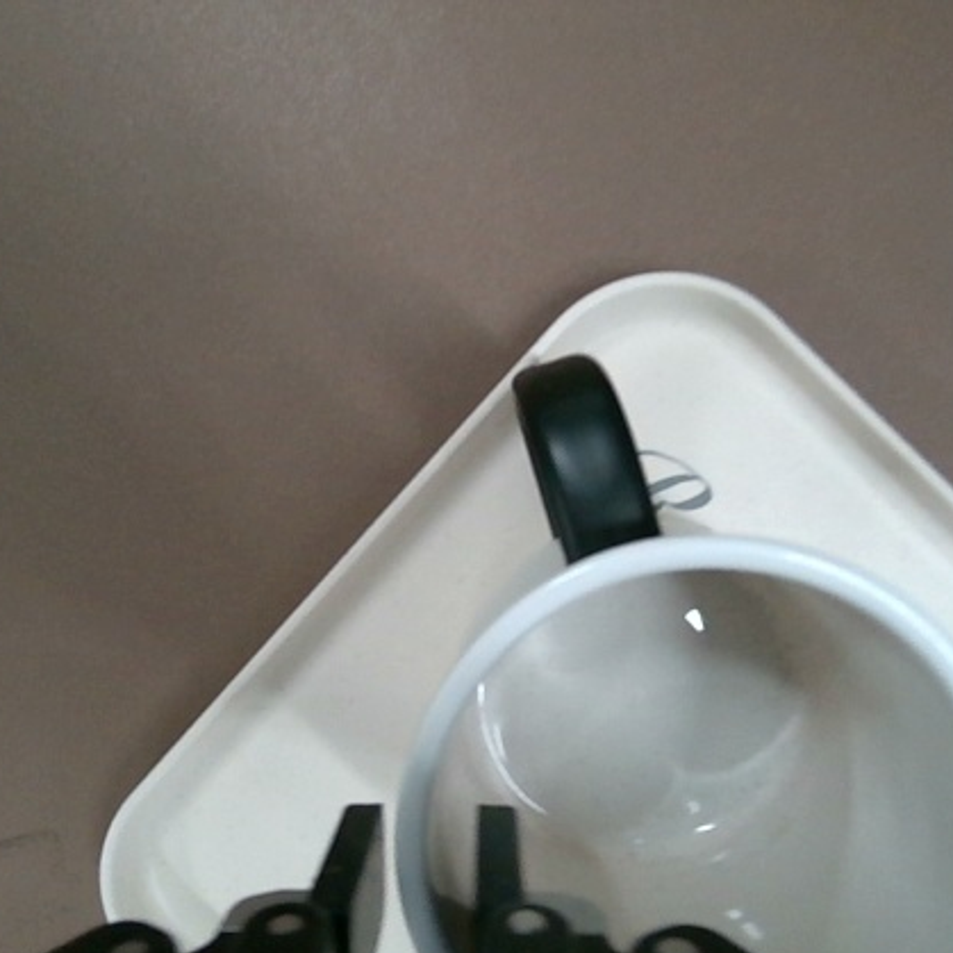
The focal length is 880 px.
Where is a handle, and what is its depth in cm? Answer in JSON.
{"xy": [574, 421], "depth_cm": 13.7}
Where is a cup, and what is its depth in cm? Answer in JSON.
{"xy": [731, 738], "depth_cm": 21.5}
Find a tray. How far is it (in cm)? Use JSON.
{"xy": [760, 444], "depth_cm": 20.6}
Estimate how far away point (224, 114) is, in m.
0.204
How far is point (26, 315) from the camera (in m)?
0.211
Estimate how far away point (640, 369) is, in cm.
20.4
